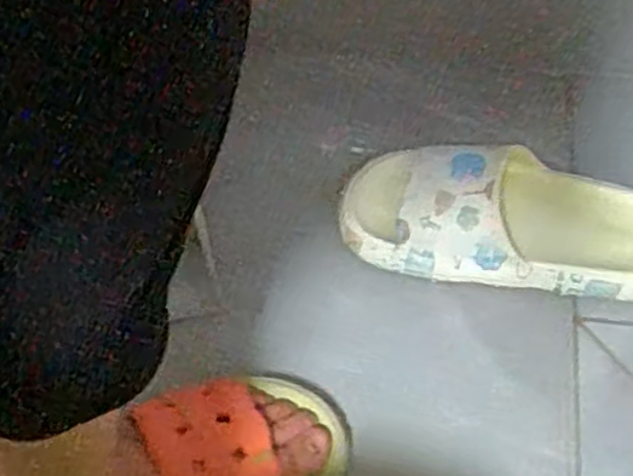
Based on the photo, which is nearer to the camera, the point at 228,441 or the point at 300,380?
the point at 228,441

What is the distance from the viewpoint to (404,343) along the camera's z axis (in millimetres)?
602

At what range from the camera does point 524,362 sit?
0.593 metres

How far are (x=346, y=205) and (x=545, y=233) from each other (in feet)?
0.498

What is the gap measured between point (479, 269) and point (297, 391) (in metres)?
0.164

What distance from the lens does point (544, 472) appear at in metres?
0.553

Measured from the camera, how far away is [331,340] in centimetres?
60.2

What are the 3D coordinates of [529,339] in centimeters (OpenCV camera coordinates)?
(15.9, 7.6, 60.2)

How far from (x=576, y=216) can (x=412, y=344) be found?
15.6 centimetres

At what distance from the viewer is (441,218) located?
0.593 metres

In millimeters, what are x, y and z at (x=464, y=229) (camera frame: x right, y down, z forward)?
(106, -6, 584)

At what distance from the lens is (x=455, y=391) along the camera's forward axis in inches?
22.97

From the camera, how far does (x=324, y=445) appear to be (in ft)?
1.764

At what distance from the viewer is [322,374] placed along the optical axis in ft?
1.931

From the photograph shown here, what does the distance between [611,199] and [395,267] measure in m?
0.168

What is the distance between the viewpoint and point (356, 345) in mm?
600

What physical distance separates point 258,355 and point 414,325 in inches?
4.71

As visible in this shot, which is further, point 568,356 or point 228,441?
point 568,356

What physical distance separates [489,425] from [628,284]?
0.487 feet

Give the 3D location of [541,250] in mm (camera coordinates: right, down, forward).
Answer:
(171, 9, 616)

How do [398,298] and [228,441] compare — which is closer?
[228,441]
